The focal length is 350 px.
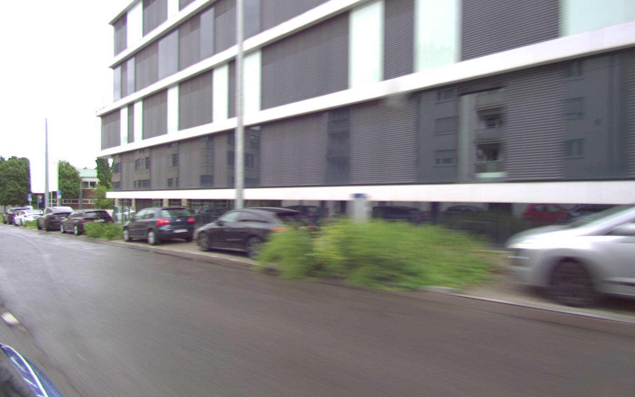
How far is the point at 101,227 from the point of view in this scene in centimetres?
1720

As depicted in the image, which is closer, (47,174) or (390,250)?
(390,250)

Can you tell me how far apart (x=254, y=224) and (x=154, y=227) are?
19.8 feet

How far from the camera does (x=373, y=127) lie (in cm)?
1289

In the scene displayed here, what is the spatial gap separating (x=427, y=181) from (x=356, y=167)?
286 centimetres

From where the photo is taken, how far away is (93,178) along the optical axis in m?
77.2

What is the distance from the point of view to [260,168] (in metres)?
17.0

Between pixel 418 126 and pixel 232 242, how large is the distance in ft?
23.3

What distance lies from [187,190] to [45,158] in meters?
30.6

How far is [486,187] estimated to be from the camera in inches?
398

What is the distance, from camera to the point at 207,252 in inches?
441

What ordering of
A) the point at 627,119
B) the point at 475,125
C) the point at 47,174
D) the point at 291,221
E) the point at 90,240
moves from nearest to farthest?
the point at 291,221, the point at 627,119, the point at 475,125, the point at 90,240, the point at 47,174

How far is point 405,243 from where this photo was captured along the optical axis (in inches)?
261

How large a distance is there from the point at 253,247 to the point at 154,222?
19.6 ft

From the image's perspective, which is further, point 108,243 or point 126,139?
point 126,139

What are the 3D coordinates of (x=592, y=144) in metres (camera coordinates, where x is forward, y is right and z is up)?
(8.82, 6.81, 1.30)

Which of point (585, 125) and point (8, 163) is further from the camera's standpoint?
point (8, 163)

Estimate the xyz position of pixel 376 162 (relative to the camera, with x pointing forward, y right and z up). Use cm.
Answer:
(1282, 214, 128)

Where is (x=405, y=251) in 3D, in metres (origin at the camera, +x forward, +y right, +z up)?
(6.70, 1.68, -0.98)

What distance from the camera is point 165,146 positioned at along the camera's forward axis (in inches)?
925

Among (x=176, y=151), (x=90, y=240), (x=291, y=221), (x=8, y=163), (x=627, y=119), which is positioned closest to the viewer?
(x=291, y=221)

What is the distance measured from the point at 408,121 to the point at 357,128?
207 centimetres

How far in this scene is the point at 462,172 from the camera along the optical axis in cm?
1091
